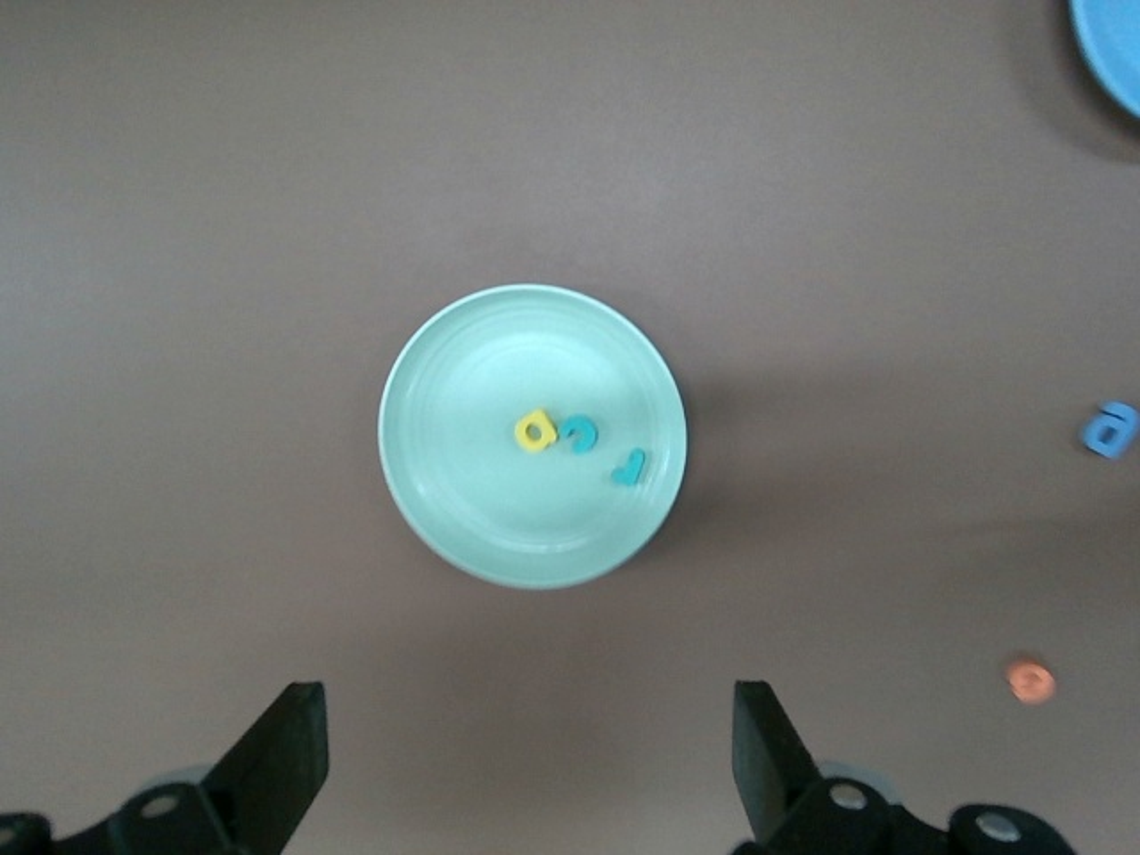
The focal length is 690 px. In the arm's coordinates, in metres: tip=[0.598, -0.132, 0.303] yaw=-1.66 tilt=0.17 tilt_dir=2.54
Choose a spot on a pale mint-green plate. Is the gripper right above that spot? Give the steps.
Pale mint-green plate: at (521, 517)
Where the gripper would land: (598, 421)
Offset right in the picture ≈ -0.054 m
Offset up in the picture ≈ -0.066 m
Picture right, in the arm's axes = (cos(yaw), sin(yaw)) = (cos(-1.66), sin(-1.66)) = (-0.089, -0.996)
Picture up, in the arm's axes = (-sin(yaw), cos(yaw)) = (0.996, -0.089)
Move = offset right × picture right + offset up × picture up = -0.054 × (-0.089, -0.996) + (-0.066) × (0.996, -0.089) = (-0.061, 0.060) m
New position = tip + move = (0.598, -0.132) + (-0.061, 0.060) = (0.537, -0.072) m
Distance to move = √((-0.061)² + 0.060²) = 0.086 m
Lined up (within 0.02 m)? 0.086 ≥ 0.02, so no
